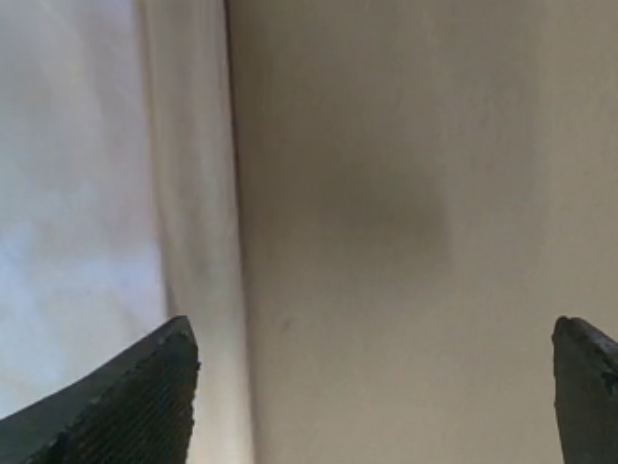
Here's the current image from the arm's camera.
Can you tell how far the point at (503,98) is from the camera? I need it in cm.
Answer:
17.2 centimetres.
Find the distance between the point at (145,162) and the camera. I need it in cm.
Answer:
16.5 centimetres.
For the point at (85,94) and the point at (136,391), which is farther from the camera?
Answer:
The point at (85,94).
How far is the point at (85,94) from the point at (503,98)? I need it in cm.
Answer:
8.7 centimetres.
What's the depth to the point at (182,50)? I need it in cm.
Answer:
15.8 centimetres.
Depth of the point at (613,41) from the viewer? I need it in cm.
Answer:
17.1 centimetres.
Estimate the camera's range to the point at (356,197). I need it in cm.
Answer:
17.6 centimetres.
